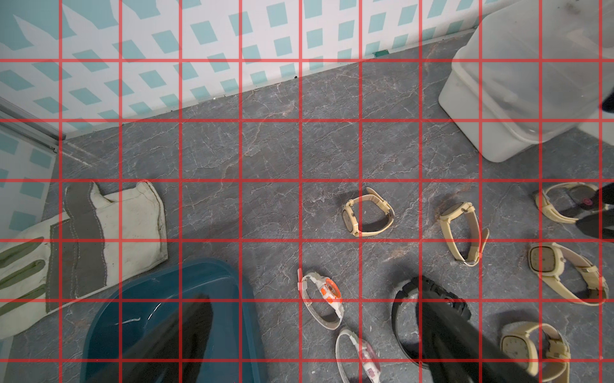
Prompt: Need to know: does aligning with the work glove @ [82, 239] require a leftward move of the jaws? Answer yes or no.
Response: yes

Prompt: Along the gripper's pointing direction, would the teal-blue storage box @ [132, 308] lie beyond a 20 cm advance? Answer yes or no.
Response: no

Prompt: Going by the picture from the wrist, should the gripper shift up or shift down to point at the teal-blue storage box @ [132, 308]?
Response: down

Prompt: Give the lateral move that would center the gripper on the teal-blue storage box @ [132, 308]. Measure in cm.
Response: left by 20.9

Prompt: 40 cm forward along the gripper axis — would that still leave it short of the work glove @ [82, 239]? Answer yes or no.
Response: no

